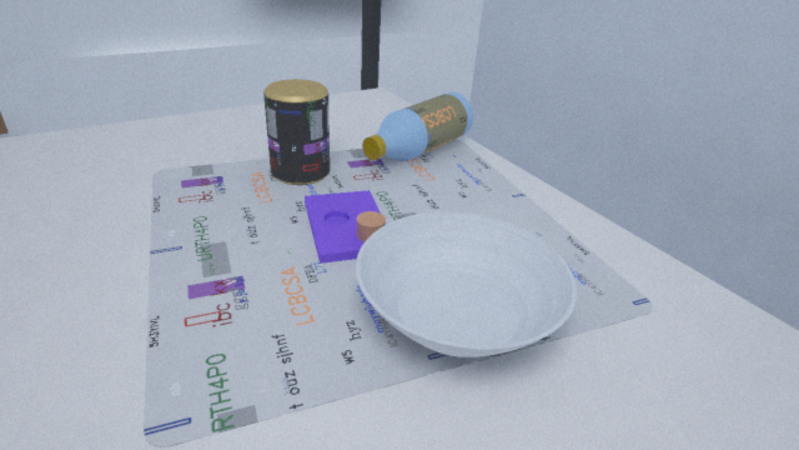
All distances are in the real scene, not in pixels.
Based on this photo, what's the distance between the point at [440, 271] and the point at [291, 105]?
about 9.8 in

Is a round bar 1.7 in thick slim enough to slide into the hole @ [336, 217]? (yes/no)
no

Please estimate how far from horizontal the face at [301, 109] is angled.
about 90 deg

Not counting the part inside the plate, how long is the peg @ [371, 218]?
about 0.8 in

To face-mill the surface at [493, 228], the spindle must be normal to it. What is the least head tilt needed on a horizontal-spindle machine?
about 32 deg

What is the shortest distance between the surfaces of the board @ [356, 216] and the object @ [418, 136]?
about 2.4 in

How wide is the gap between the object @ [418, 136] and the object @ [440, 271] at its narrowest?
about 7.0 in

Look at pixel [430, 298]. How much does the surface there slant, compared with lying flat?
about 0 deg

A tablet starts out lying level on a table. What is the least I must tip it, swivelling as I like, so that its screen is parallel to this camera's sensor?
about 57 deg

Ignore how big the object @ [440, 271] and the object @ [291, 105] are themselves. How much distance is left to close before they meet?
about 7.2 in

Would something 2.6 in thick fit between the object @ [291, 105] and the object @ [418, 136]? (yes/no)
no

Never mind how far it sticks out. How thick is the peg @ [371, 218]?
about 1.1 in

